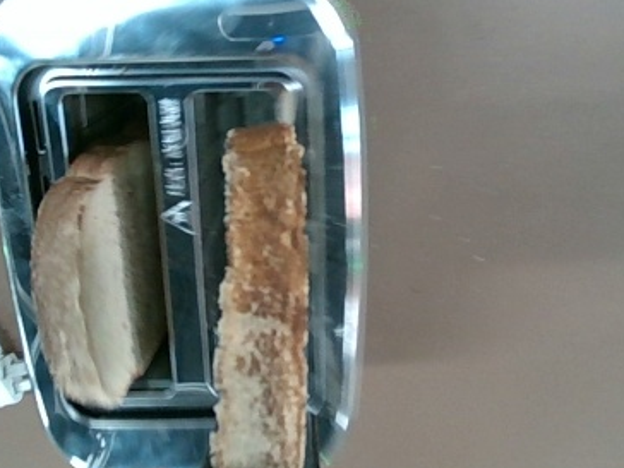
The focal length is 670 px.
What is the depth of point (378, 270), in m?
0.481
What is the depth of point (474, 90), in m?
0.442
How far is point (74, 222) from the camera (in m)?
0.238
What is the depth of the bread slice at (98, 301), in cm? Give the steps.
True span ≈ 10.3 cm
Endpoints: (86, 152), (108, 407)
Span in pixels = √((108 − 86)² + (407 − 152)²) = 256 px
Distance = focal length × true span / span in pixels = 670 × 10.3 / 256 = 27.0 cm
